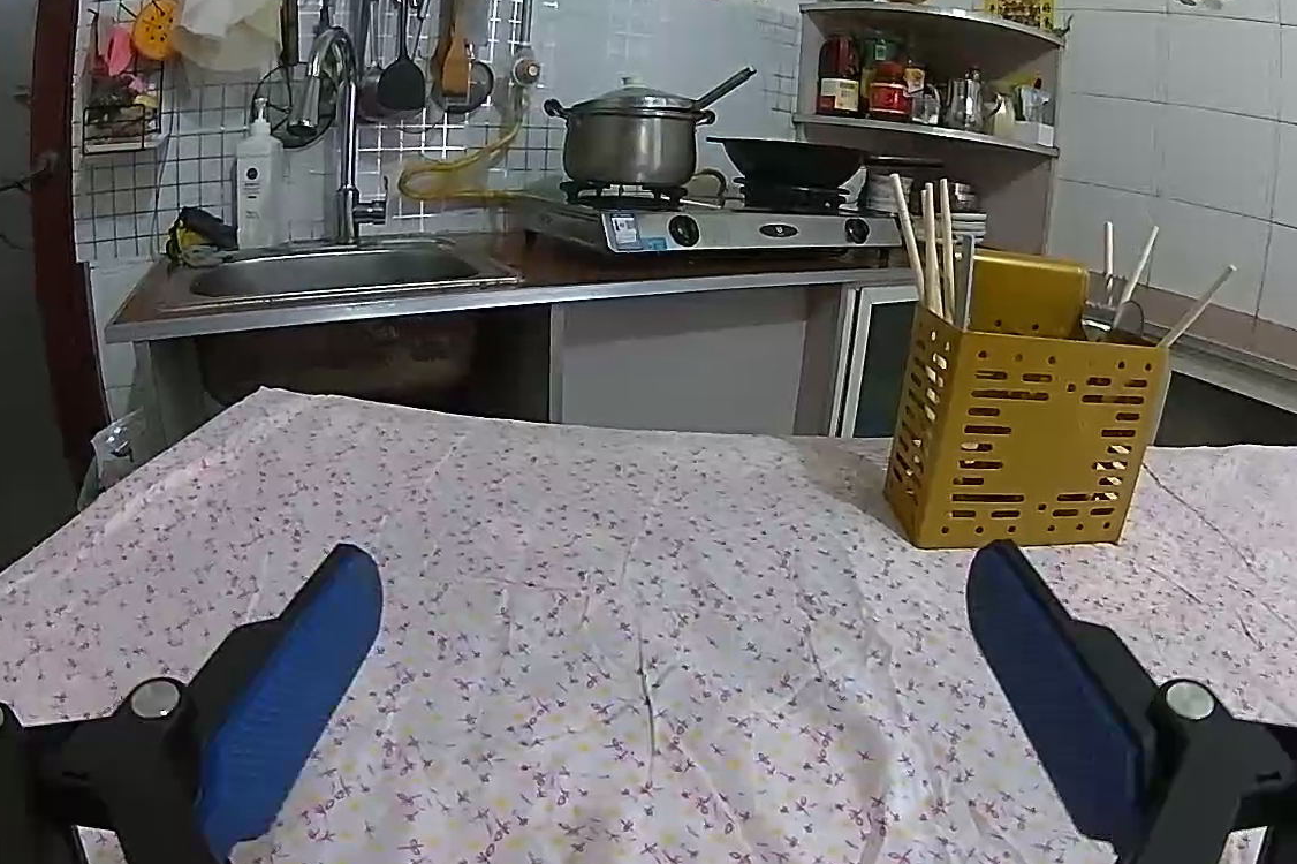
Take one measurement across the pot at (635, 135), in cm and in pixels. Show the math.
Physical size ≈ 17.7 cm
Edge pixels: (648, 88), (661, 187)
Size in pixels = √((661 − 648)² + (187 − 88)²) = 100 px
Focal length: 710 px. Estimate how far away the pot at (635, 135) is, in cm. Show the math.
Depth = focal length × physical size / size in pixels = 710 × 17.7 / 100 = 125.7 cm
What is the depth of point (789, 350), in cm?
135.4
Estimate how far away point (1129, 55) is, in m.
1.474
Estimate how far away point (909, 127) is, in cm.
166.7
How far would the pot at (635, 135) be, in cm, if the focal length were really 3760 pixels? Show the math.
Depth = focal length × physical size / size in pixels = 3760 × 17.7 / 100 = 665.5 cm
